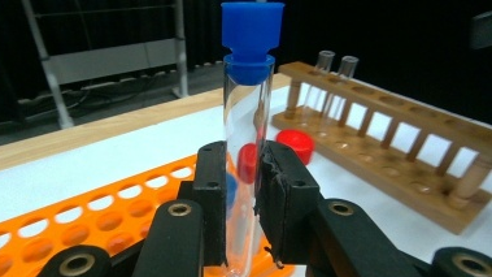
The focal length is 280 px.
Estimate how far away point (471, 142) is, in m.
0.22
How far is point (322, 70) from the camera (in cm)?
32.5
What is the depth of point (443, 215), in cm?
25.1
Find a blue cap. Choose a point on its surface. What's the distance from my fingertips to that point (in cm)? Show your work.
Where the fingertips would meet: at (240, 175), depth ≈ 11.4 cm
Blue cap: at (252, 18), depth ≈ 5.9 cm
Forward = object depth − fingertip depth = 5.9 − 11.4 = -5.5 cm
Right of the fingertips ≈ -0.2 cm
Down from the fingertips ≈ -3.7 cm
Total distance = √(forward² + right² + down²) = √((-5.5)² + (-0.2)² + (-3.7)²) = 6.6 cm
